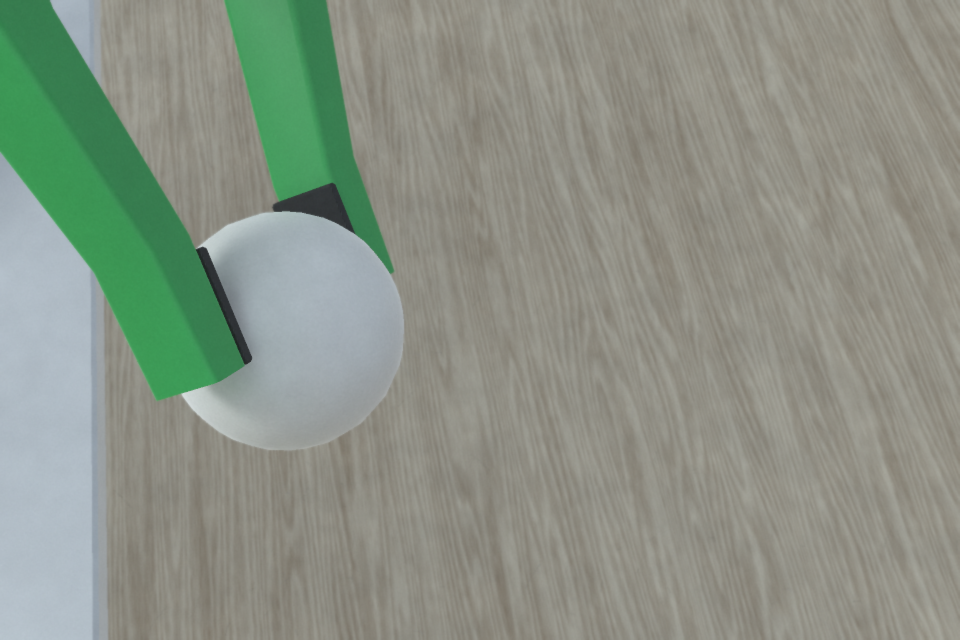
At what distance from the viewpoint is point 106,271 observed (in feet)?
0.918

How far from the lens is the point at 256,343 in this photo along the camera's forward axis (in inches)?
11.42

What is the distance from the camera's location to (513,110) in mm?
2172

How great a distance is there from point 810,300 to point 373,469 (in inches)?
21.56

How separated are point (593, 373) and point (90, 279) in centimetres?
119.9

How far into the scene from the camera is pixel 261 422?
0.297 m

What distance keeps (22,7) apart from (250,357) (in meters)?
0.068

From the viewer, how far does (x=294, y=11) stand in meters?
0.327

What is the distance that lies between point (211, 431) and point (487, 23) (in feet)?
2.428

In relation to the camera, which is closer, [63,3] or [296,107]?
[296,107]

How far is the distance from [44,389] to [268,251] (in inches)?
16.81

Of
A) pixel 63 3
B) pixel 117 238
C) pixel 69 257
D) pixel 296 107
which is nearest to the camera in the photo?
pixel 117 238

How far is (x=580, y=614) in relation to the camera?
1698 millimetres

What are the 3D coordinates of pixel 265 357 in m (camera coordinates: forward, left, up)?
(0.290, 0.036, -0.006)

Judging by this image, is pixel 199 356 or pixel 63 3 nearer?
pixel 199 356

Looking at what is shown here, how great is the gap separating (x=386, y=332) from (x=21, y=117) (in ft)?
0.239

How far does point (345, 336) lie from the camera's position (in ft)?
0.963

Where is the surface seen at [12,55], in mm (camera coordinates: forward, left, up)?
(258, 70, 39)

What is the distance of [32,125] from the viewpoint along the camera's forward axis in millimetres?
265

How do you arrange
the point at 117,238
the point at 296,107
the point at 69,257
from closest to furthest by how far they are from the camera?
the point at 117,238 < the point at 296,107 < the point at 69,257

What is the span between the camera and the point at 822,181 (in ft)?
6.908

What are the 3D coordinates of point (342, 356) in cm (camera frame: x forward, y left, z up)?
(29.4, 2.3, -0.6)

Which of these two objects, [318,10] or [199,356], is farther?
[318,10]
